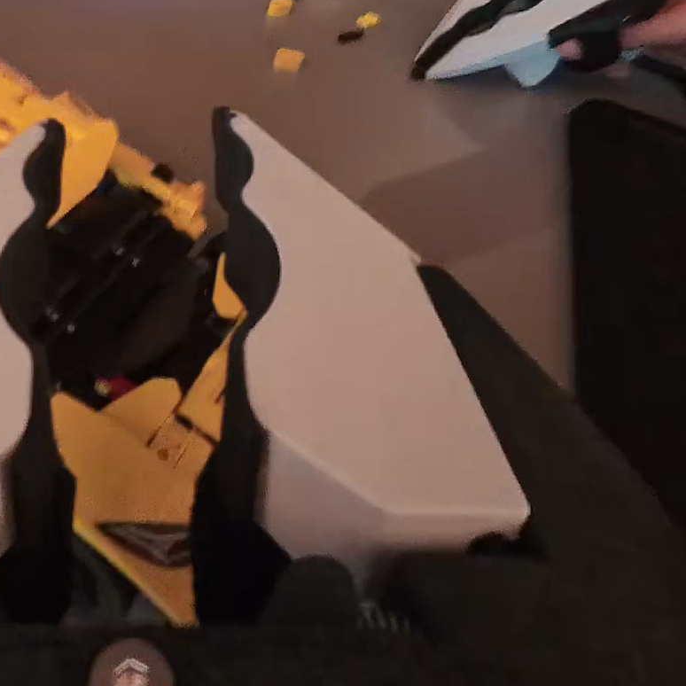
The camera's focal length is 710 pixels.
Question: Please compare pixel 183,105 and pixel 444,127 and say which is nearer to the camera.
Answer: pixel 183,105

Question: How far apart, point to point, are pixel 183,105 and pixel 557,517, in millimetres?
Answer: 300mm

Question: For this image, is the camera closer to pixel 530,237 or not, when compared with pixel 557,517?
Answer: no

